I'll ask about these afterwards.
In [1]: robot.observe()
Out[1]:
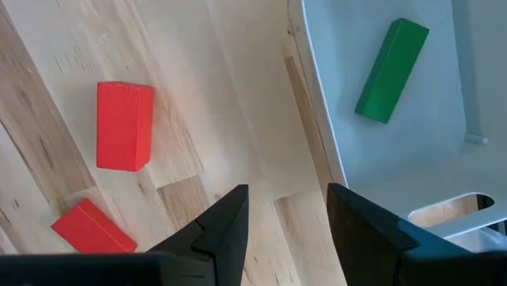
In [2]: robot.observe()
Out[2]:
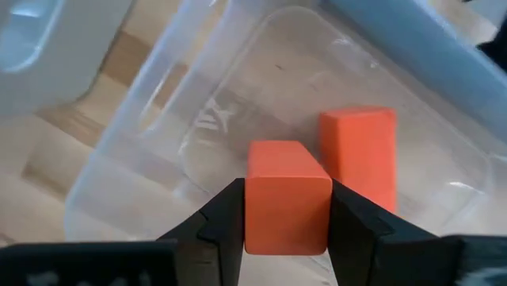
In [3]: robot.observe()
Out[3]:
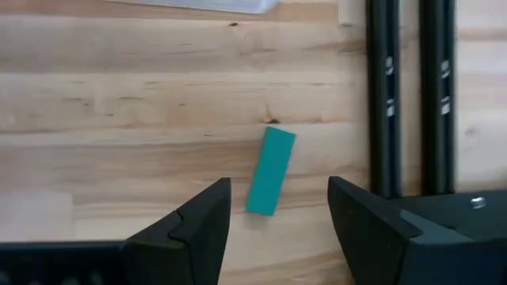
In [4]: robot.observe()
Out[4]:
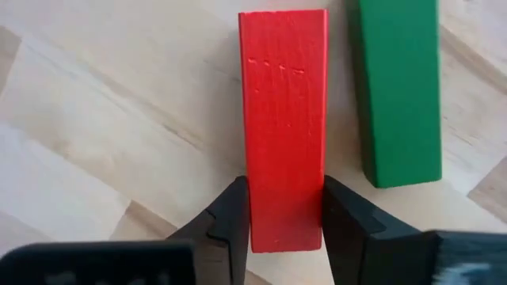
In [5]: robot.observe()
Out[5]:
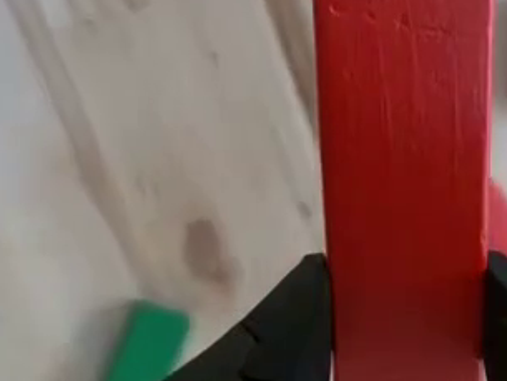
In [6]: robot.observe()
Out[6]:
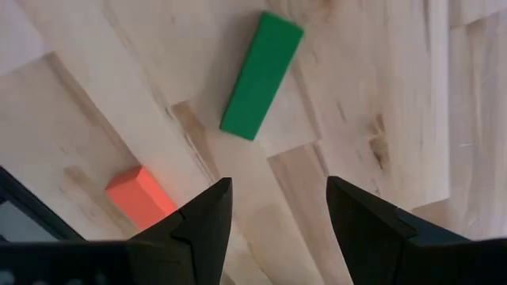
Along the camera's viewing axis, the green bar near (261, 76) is 15.3 cm out.
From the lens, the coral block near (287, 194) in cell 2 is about 8.6 cm away.
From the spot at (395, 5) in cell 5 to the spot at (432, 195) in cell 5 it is 3.3 cm.
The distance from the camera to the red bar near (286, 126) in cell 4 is 8.5 cm.
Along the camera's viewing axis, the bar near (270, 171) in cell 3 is 21.5 cm out.
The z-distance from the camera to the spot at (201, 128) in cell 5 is 24.5 cm.
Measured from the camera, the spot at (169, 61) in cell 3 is 22.0 cm away.
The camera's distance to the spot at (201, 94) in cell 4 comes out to 9.8 cm.
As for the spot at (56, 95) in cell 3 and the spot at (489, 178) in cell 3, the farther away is the spot at (489, 178) in cell 3.
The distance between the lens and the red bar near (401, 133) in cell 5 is 8.9 cm.
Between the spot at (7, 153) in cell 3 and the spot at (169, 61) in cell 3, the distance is 14.8 cm.
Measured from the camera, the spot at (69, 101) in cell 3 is 20.7 cm away.
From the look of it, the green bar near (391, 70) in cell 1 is 20.9 cm from the camera.
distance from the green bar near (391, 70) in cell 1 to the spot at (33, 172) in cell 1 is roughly 29.6 cm
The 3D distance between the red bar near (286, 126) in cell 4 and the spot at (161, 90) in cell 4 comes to 5.1 cm.
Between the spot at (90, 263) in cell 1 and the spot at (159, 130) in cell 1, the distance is 20.2 cm.
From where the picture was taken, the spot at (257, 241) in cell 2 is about 8.9 cm away.
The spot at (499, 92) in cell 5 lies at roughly 27.0 cm from the camera.
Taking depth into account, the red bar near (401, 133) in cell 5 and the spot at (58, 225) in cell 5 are 18.2 cm apart.
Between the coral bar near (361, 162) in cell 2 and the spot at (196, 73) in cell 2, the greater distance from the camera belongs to the spot at (196, 73) in cell 2.
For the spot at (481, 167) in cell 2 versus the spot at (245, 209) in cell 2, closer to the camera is the spot at (245, 209) in cell 2.
